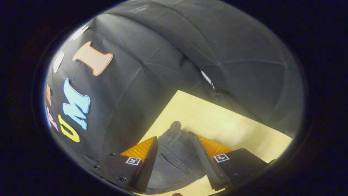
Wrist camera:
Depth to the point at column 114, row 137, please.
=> 454 millimeters
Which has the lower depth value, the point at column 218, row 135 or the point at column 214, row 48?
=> the point at column 218, row 135
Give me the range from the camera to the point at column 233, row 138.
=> 159 millimeters
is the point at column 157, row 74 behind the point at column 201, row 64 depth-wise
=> yes
